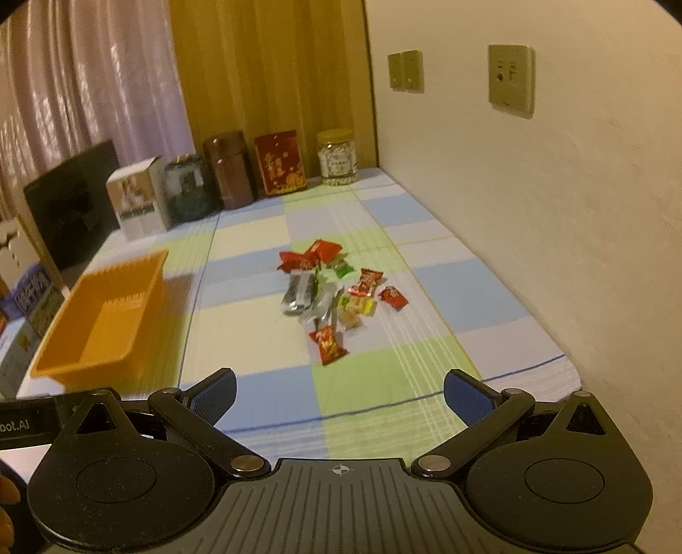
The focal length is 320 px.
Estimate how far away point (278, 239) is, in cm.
62.4
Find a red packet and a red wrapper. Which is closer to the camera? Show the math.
Red packet: at (330, 350), depth ≈ 36.8 cm
Red wrapper: at (389, 295), depth ≈ 43.1 cm
Comparison: 36.8 < 43.1
Closer to the camera: red packet
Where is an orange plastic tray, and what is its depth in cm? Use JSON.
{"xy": [96, 341], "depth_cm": 43.6}
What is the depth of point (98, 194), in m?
0.820
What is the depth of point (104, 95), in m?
1.110
